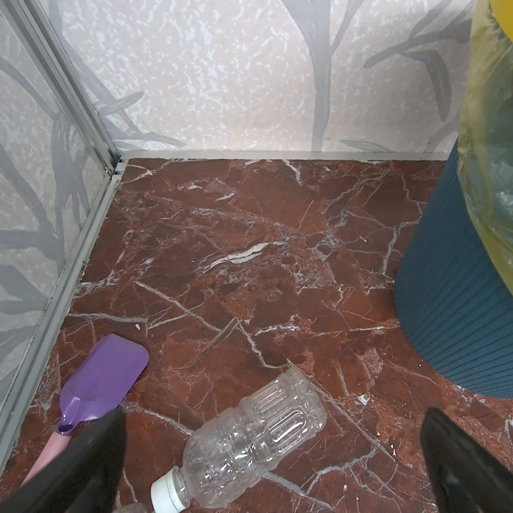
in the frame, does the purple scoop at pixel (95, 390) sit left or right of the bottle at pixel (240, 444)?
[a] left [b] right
a
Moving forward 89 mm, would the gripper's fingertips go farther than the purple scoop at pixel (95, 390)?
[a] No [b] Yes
a
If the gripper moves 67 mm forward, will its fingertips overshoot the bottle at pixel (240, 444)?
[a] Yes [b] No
b
